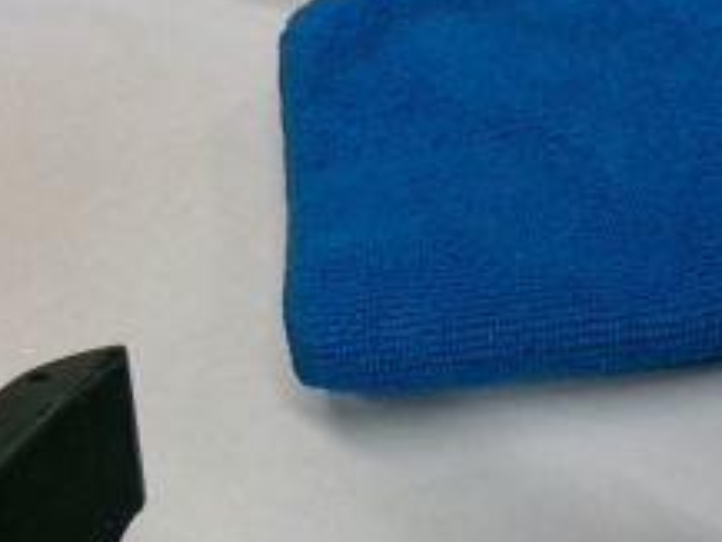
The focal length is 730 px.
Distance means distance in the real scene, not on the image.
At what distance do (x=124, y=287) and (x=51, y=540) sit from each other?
139mm

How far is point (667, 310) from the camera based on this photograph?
0.14 m

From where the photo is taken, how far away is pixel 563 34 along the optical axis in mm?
211

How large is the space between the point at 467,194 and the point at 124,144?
13.0 centimetres

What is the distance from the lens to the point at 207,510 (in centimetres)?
15.1

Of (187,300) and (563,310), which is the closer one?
(563,310)

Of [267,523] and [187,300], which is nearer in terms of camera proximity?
[267,523]

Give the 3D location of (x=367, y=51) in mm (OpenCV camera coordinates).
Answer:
(3, -66, 225)

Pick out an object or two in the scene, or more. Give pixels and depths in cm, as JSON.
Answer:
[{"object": "folded blue cloth", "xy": [650, 171], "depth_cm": 16.9}]

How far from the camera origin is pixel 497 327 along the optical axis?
0.474 feet

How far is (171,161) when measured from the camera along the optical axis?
23.8cm

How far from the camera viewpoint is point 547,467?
0.451 feet

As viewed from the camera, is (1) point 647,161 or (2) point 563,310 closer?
(2) point 563,310

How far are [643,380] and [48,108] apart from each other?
0.768 feet

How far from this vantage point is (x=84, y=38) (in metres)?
0.31

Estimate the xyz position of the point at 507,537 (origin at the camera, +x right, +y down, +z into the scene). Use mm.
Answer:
(27, 50, 130)

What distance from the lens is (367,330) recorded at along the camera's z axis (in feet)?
0.48

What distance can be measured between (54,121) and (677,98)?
0.690 ft
